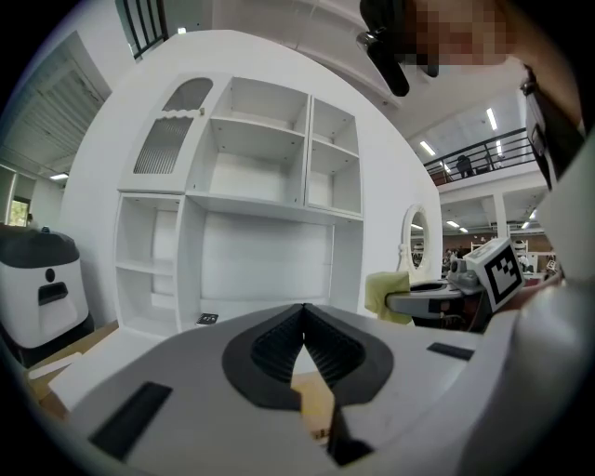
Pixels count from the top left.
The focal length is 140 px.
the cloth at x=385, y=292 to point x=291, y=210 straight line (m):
0.424
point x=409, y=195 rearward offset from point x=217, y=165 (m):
0.551
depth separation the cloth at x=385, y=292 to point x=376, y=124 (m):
0.889
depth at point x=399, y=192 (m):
1.088
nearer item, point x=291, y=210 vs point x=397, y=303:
point x=397, y=303
